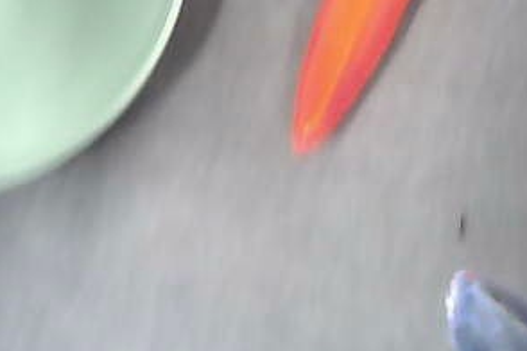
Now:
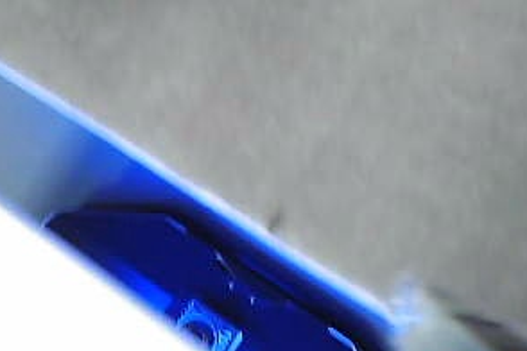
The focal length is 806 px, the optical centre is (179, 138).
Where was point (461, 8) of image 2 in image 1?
[224, 202]
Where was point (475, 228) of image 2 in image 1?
out of view
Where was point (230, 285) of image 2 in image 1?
out of view
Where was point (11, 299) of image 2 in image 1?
out of view
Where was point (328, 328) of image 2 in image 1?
out of view
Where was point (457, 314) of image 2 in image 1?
on the gripper
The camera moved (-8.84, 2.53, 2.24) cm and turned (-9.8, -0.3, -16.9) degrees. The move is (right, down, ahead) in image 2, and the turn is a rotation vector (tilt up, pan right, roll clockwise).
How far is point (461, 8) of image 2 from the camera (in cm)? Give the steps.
Match in image 1: (224, 202)
Lens distortion: small
Without the rotation = (224, 202) rotated by (9.8, 0.3, 16.9) degrees = (228, 77)
Parallax in x = 228 - 461 = -233 px
Pixels from centre = 228 - 179 = 49 px
Depth = (focal length · move right - pixels from centre · move ahead) / parallax = (806 · (-8.84) - 49 · 2.24) / (-233) = (-7125.04 - 109.76) / (-233) = -7234.8 / (-233) = 31.1 cm
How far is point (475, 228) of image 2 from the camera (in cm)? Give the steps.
Match in image 1: out of view, so can't triangulate
Depth ≈ 29.5 cm
